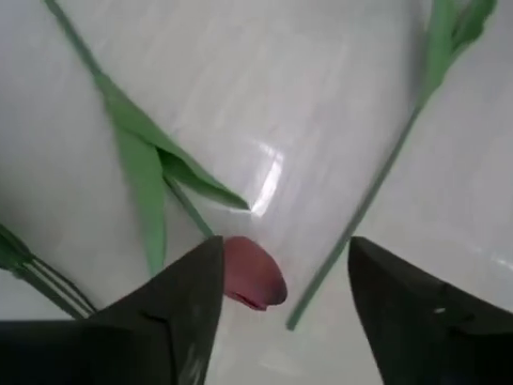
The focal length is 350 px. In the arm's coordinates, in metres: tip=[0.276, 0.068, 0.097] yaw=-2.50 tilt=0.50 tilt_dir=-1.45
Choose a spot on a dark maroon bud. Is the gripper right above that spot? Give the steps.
Dark maroon bud: pixel (253, 274)
Spot straight below the gripper: (232, 237)
Offset right in the image ≈ 0.008 m
Offset up in the image ≈ -0.018 m
Image right, in the arm's axes = (cos(yaw), sin(yaw)) = (cos(-2.50), sin(-2.50)) = (-0.801, -0.598)
Image up, in the arm's axes = (-sin(yaw), cos(yaw)) = (0.598, -0.801)
Move = offset right · image right + offset up · image up = 0.008 · (-0.801, -0.598) + (-0.018) · (0.598, -0.801) = (-0.017, 0.010) m
Goal = tip + move = (0.276, 0.068) + (-0.017, 0.010) = (0.259, 0.078) m
Length of the move = √((-0.017)² + 0.010²) = 0.01972 m
Lined up (within 0.02 m)? 0.01972 < 0.02, so yes
